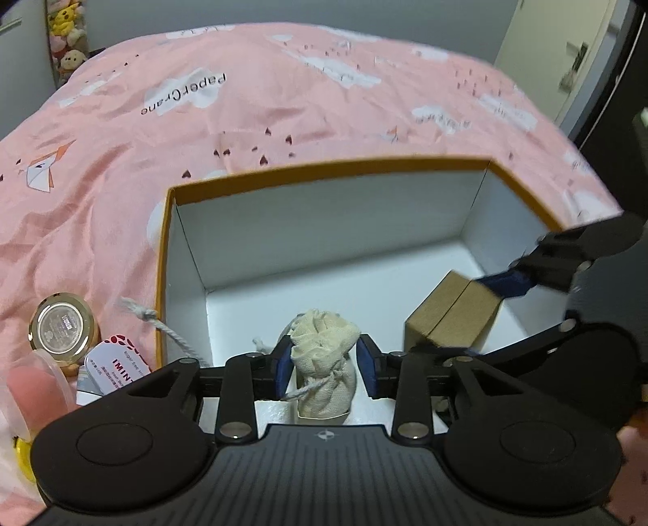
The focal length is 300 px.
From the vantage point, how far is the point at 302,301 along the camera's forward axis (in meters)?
0.271

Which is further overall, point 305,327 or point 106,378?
point 106,378

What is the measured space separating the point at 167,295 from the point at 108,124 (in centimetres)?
46.6

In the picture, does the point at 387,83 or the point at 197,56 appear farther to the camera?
the point at 387,83

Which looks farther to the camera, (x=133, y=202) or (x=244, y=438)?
(x=133, y=202)

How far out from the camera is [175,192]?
187 millimetres

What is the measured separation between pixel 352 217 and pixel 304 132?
0.659 feet

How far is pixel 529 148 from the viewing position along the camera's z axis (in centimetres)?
58.0

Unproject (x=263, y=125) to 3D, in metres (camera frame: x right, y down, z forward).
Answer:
(-0.094, -0.221, 0.417)

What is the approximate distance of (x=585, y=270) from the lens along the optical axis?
0.107m

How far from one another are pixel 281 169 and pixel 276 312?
0.401 feet

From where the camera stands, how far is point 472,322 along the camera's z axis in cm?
16.4

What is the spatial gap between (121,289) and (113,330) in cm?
3.8

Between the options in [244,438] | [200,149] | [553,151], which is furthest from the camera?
[553,151]

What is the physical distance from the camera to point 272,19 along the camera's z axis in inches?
54.47

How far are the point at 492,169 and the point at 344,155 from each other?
0.164m

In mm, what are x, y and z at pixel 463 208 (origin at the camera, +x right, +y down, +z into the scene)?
(151, -68, 303)

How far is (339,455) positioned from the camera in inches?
2.11

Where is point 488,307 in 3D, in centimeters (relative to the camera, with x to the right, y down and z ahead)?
(10.1, 2.3, 16.9)

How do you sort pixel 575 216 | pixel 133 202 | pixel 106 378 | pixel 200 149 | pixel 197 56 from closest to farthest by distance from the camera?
pixel 106 378
pixel 133 202
pixel 200 149
pixel 575 216
pixel 197 56

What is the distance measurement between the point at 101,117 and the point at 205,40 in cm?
28.4

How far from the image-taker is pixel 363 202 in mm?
257

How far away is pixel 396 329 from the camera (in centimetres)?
26.3
